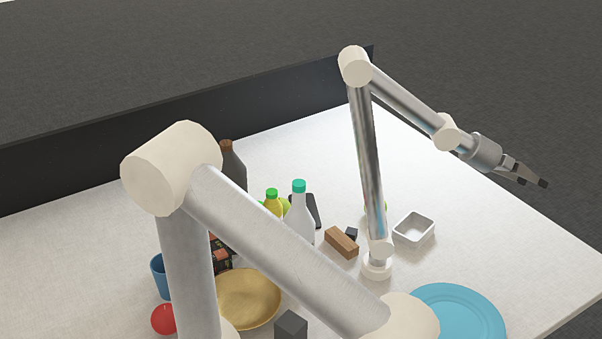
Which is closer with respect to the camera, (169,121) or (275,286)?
(275,286)

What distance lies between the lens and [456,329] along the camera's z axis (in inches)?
50.82

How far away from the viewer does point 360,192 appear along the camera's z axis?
1688 millimetres

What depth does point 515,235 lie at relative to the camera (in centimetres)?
154.6

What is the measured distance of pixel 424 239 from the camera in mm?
1507

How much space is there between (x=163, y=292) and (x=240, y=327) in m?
0.200

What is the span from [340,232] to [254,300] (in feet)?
0.968

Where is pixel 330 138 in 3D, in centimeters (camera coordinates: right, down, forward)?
(9.8, -10.0, 191.2)

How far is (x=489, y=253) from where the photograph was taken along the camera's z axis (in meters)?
1.492

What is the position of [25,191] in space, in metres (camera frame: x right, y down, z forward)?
(-0.744, 0.059, 1.575)

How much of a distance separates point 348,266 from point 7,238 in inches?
34.75

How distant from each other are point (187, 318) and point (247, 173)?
81.1cm

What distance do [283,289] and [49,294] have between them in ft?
2.602

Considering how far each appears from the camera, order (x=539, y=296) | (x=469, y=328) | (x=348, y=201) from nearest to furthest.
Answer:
(x=469, y=328) < (x=539, y=296) < (x=348, y=201)

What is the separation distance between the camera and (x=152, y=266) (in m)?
1.320

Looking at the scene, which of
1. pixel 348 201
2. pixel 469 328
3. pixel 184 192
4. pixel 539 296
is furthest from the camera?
pixel 348 201

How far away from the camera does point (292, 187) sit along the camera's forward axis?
4.016ft

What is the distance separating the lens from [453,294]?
1.363 meters

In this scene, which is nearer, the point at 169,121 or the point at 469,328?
the point at 469,328

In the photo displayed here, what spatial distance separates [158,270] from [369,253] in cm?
49.7

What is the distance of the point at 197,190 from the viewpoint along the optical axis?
80.4 cm

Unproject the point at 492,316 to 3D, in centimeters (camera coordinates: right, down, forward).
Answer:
(43.0, 33.1, 131.1)

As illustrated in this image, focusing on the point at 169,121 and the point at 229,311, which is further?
the point at 169,121
